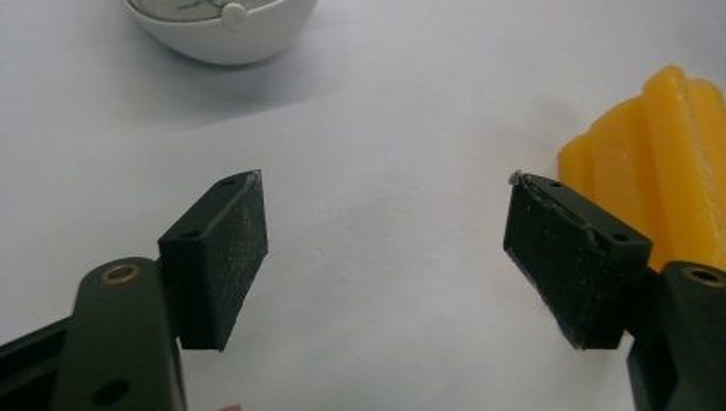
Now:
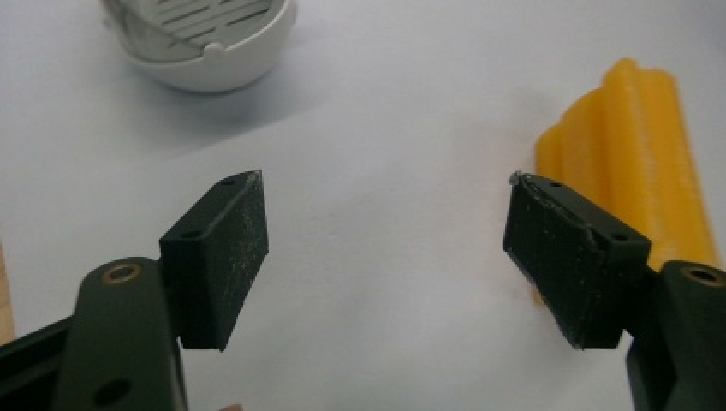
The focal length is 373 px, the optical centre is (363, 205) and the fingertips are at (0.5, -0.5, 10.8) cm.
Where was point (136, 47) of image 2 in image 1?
[142, 3]
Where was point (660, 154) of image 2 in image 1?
[716, 165]
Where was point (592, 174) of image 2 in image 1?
[634, 184]
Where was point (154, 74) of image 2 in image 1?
[162, 37]
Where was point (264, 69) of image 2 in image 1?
[279, 48]
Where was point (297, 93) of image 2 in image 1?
[311, 77]
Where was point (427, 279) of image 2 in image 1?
[444, 283]
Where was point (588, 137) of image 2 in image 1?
[627, 146]
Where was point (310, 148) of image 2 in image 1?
[324, 136]
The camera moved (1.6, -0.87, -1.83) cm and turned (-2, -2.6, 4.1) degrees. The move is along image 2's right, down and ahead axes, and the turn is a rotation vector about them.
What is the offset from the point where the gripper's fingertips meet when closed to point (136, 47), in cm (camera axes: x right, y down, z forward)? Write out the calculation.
Same point in image 1: (142, 3)
Lens distortion: small
Without the rotation = (142, 3) rotated by (2, 2.6, -4.1) degrees = (146, 7)
Shift in y = 7 - 47 = -40 px
Pixels from centre = 7 - 205 = -198 px
Depth = (focal length × move down - pixels from centre × move ahead) / shift = (373 × (-0.87) - (-198) × (-1.83)) / (-40) = (-324.51 - 362.34) / (-40) = -686.85 / (-40) = 17.2 cm
Right of the camera ≈ -10.6 cm
Down from the camera ≈ -7.4 cm
Offset = (right, down, depth) - fingertips = (-10.6, -7.4, 17.2) - (0.5, -0.5, 10.8) = (-11.1, -6.9, 6.4) cm
Is that point where the fingertips would close? no
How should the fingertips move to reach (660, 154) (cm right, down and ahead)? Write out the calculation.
Same point in image 1: (716, 165)
Lens distortion: small
Without the rotation = (716, 165) rotated by (2, 2.6, -4.1) degrees = (747, 123)
Shift in x = 747 - 660 = 87 px
Pixels from centre = 747 - 363 = 384 px
Depth = (focal length × move right - pixels from centre × move ahead) / shift = (373 × 1.6 - 384 × (-1.83)) / 87 = (596.8 - (-702.72)) / 87 = 1299.52 / 87 = 14.9 cm
Right of the camera = (x - centre x) × depth / focal length = (660 - 363) × 14.9 / 373 = 11.9 cm
Down from the camera = (y - centre y) × depth / focal length = (154 - 205) × 14.9 / 373 = -2.0 cm
Offset = (right, down, depth) - fingertips = (11.9, -2.0, 14.9) - (0.5, -0.5, 10.8) = (11.4, -1.5, 4.1) cm
Is that point where the fingertips would close? no
